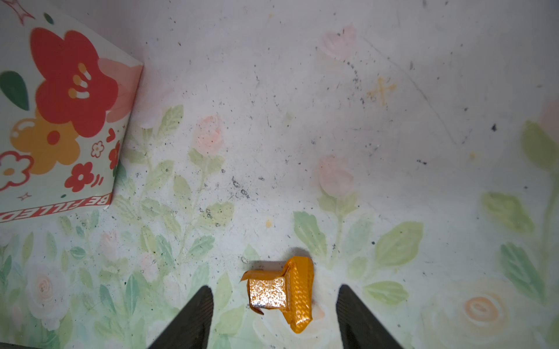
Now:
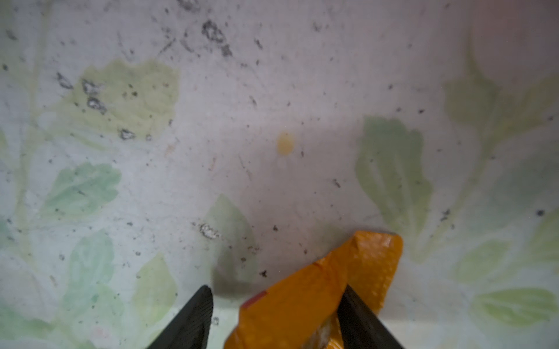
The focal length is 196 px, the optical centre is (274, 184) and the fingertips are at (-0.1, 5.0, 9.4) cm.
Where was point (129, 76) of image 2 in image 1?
[219, 206]
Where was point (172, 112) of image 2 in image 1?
[232, 216]
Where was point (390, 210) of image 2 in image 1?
[311, 246]
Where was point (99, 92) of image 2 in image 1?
[210, 212]
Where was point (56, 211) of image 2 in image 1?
[191, 255]
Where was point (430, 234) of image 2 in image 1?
[330, 255]
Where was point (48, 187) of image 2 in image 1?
[190, 245]
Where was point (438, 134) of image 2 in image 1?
[320, 215]
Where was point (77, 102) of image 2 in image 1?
[204, 216]
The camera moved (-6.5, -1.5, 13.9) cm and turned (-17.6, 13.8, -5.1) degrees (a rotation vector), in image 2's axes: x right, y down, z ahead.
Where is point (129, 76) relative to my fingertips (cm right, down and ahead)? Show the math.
Same point in image 1: (219, 206)
Lens distortion: small, but non-square pixels can throw off triangulation
Estimated depth: about 7.6 cm
Right of the camera: about -5.6 cm
Down from the camera: about -4.0 cm
Offset = (right, down, depth) - fingertips = (-5.6, -4.0, 7.6) - (-0.1, 5.0, 9.4) = (-5.5, -9.0, -1.8) cm
Is that point where the fingertips would close? no
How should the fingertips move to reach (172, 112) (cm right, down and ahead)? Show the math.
Same point in image 1: (232, 216)
Lens distortion: small, but non-square pixels can throw off triangulation
Estimated depth: about 7.9 cm
Right of the camera: about -4.1 cm
Down from the camera: about -2.7 cm
Offset = (right, down, depth) - fingertips = (-4.1, -2.7, 7.9) - (-0.1, 5.0, 9.4) = (-4.0, -7.7, -1.5) cm
Is that point where the fingertips would close? no
